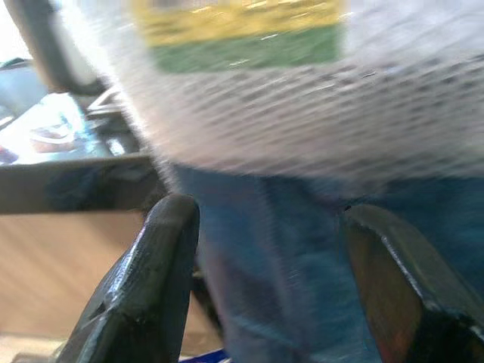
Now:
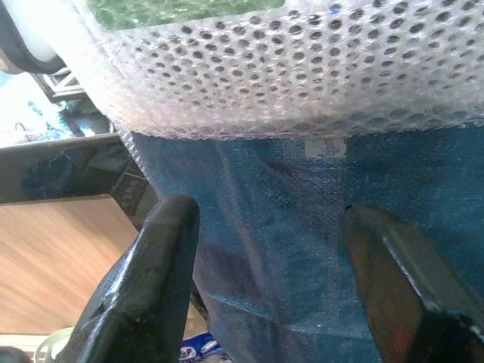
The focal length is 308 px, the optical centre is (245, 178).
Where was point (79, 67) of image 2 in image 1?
[128, 102]
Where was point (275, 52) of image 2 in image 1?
[323, 100]
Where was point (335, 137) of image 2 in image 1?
[377, 179]
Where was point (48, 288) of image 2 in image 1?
[67, 294]
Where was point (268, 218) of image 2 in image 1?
[299, 249]
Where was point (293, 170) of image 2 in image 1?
[329, 206]
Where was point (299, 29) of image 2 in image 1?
[350, 82]
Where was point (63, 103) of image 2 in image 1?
[96, 121]
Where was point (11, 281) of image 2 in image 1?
[33, 285]
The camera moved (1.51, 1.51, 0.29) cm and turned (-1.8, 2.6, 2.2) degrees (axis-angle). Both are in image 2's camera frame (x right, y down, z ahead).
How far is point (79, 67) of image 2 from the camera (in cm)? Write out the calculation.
In image 1: (128, 102)
Lens distortion: small
Corrected for the turn = (128, 102) rotated by (1.8, -2.6, -2.2) degrees = (108, 95)
Parallax in x = 108 - 79 = 29 px
Pixels from centre = 108 - 245 = -137 px
Depth = (focal length × move right - pixels from centre × move ahead) / parallax = (308 × 1.51 - (-137) × 0.29) / 29 = (465.08 - (-39.73)) / 29 = 504.81 / 29 = 17.4 cm
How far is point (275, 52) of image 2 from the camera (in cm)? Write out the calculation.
In image 1: (323, 100)
Lens distortion: small
Corrected for the turn = (323, 100) rotated by (1.8, -2.6, -2.2) degrees = (306, 88)
Parallax in y = 88 - 52 = 36 px
Pixels from centre = 88 - 178 = -90 px
Depth = (focal length × move down - pixels from centre × move ahead) / parallax = (308 × 1.51 - (-90) × 0.29) / 36 = (465.08 - (-26.1)) / 36 = 491.18 / 36 = 13.6 cm
